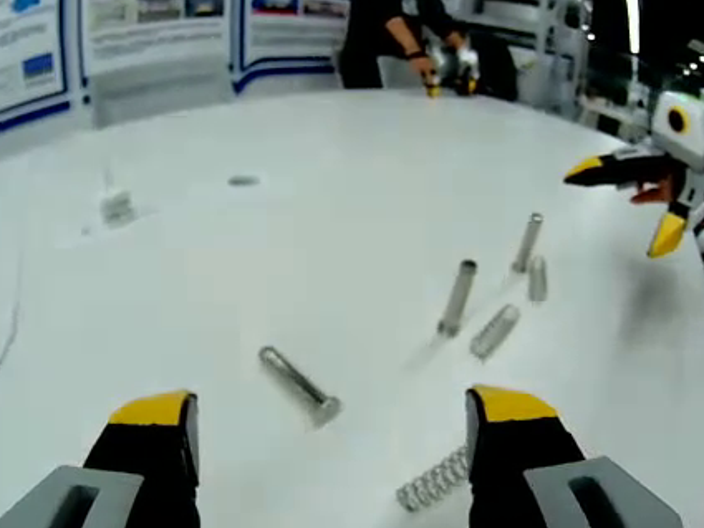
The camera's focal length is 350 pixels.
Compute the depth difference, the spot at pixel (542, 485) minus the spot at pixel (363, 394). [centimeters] -14.1 cm
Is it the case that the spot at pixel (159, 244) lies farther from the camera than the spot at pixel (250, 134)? No
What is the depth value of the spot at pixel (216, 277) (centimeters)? 27.3 cm
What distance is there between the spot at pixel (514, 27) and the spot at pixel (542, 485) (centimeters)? 251.6 cm
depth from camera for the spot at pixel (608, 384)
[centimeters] 20.1 cm
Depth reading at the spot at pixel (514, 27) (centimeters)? 173.5 cm
